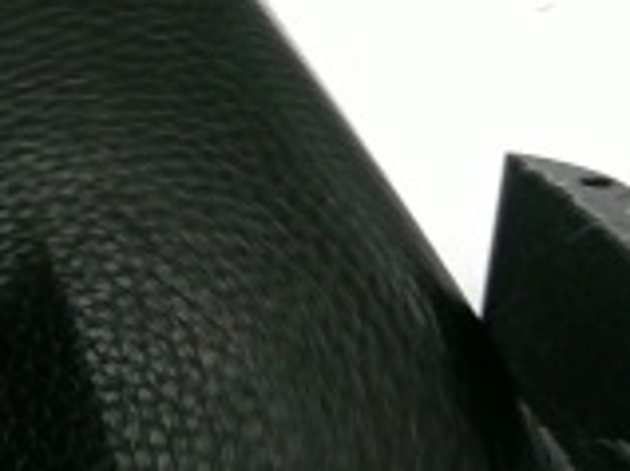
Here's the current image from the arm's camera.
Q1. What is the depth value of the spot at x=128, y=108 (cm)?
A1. It's about 11.3 cm away.

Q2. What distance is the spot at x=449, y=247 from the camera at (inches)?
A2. Looks like 4.5 in.

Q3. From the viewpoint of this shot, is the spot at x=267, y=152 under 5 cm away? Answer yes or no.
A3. no

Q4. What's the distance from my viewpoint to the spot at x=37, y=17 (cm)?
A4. I'd say 12.3 cm.

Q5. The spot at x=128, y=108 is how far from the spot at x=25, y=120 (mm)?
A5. About 14 mm, straight-line.

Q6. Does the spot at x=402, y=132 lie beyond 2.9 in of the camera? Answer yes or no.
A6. yes

